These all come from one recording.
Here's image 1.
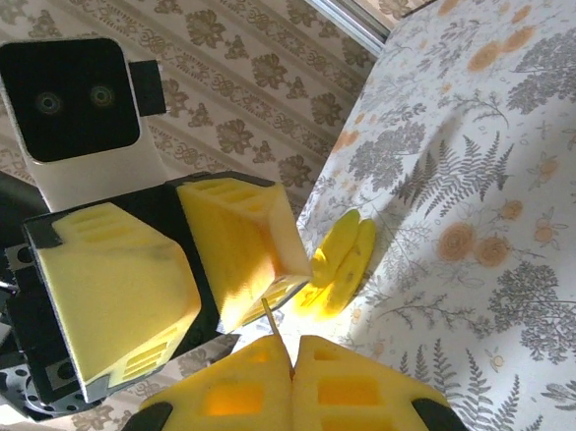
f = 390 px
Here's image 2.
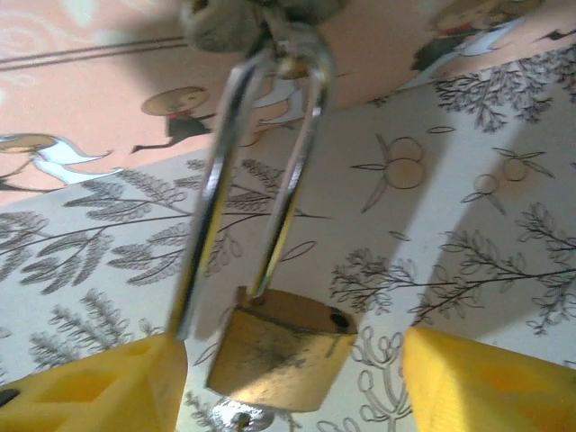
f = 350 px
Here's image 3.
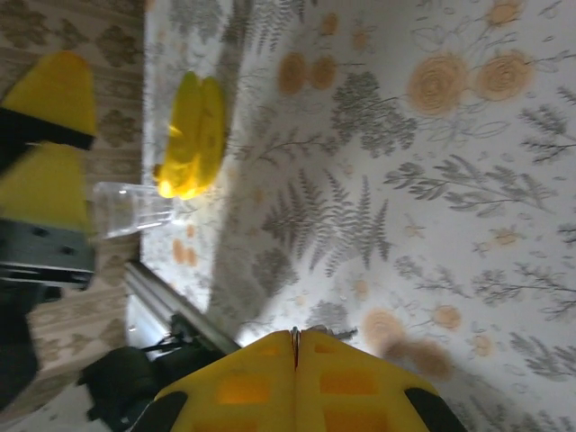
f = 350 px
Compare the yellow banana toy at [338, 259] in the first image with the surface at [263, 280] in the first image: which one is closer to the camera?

The surface at [263, 280] in the first image.

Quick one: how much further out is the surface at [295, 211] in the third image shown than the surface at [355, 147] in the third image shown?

59 millimeters.

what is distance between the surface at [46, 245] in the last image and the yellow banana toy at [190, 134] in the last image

252 millimeters.

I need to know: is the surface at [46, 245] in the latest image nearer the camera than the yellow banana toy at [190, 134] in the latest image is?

Yes.

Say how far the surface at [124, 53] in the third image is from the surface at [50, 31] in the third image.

112 millimeters.

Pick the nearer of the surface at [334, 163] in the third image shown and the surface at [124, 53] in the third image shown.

The surface at [334, 163] in the third image shown.

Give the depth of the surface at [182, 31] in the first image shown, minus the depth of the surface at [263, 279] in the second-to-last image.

574 millimeters.

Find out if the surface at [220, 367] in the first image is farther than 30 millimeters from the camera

Yes.

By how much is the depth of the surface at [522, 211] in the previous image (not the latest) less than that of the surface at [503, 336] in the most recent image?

126 millimeters.

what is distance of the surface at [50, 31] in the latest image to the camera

549 millimeters.

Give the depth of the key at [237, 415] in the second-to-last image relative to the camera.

95 millimeters.

